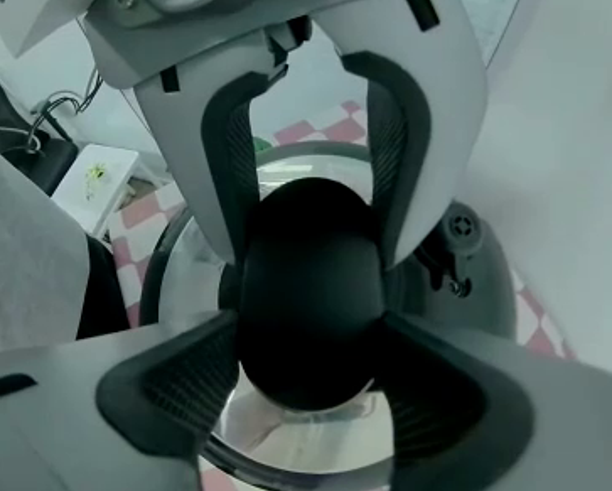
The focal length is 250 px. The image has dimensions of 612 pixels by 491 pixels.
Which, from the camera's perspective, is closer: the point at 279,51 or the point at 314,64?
the point at 279,51

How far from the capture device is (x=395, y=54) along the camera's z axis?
0.065m

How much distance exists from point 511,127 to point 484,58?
0.486 ft

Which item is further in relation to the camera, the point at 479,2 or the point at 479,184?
the point at 479,184

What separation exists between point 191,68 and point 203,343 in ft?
0.295

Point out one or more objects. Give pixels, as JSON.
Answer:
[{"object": "glass lid", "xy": [290, 442]}]

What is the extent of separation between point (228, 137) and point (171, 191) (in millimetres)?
426

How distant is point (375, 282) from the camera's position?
0.099 m

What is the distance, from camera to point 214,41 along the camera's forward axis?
0.064 meters

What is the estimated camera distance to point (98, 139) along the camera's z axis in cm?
98.5

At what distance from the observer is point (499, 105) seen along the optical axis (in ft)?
1.260

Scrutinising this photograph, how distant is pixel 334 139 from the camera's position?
1.580 ft

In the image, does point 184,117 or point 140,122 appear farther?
point 140,122

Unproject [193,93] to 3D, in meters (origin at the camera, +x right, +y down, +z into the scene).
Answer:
(-0.042, -0.054, 0.078)

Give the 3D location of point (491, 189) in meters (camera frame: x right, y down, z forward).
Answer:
(0.433, -0.114, 0.508)

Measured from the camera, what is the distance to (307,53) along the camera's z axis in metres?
0.441

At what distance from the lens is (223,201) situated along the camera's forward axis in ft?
0.354

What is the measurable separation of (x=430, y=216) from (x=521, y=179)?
0.524 m
